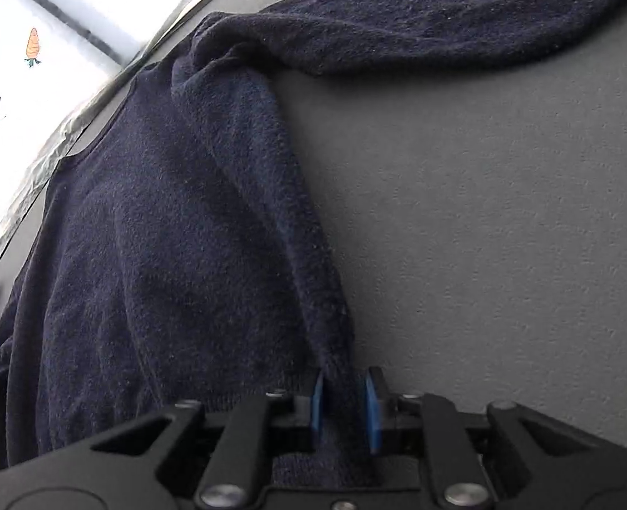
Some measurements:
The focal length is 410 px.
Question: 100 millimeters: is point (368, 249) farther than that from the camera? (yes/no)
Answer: yes

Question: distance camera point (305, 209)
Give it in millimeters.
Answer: approximately 180 millimeters

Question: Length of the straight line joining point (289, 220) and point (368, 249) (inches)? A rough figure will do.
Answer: approximately 2 inches

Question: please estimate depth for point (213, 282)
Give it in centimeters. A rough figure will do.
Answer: approximately 20 centimeters

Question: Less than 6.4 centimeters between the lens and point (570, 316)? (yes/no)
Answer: no

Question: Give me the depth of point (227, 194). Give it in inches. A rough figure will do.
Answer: approximately 9 inches

